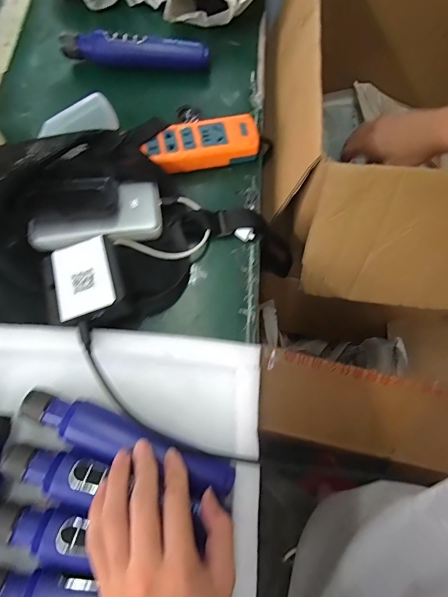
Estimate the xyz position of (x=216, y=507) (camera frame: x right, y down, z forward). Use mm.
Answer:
(-6, 160, 272)

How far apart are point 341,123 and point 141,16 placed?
399 mm

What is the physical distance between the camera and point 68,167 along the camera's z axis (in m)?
0.387

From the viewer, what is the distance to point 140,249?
0.396m

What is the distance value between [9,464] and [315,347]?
1.889 feet

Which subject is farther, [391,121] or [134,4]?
[134,4]

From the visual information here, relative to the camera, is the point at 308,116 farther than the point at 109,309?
Yes

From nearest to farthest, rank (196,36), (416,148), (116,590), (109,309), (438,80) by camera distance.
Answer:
(116,590), (109,309), (416,148), (196,36), (438,80)

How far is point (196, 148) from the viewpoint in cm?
41.8

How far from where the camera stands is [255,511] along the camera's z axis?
295 millimetres

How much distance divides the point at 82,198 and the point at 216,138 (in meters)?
0.170

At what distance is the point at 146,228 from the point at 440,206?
309 millimetres

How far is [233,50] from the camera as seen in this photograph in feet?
1.679

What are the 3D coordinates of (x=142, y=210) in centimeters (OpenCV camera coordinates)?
(-9.1, -9.8, 39.6)

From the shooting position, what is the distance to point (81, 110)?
0.420 m

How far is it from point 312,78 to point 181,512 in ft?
1.398

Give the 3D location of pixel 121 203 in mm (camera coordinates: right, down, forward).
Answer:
(-113, -104, 391)

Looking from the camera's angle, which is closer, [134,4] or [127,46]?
[127,46]

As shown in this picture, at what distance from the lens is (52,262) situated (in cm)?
35.2

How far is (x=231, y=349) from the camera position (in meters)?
0.334

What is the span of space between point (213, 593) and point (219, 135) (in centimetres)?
43.4

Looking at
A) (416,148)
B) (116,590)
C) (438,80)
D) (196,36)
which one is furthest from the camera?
(438,80)

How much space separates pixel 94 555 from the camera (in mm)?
241
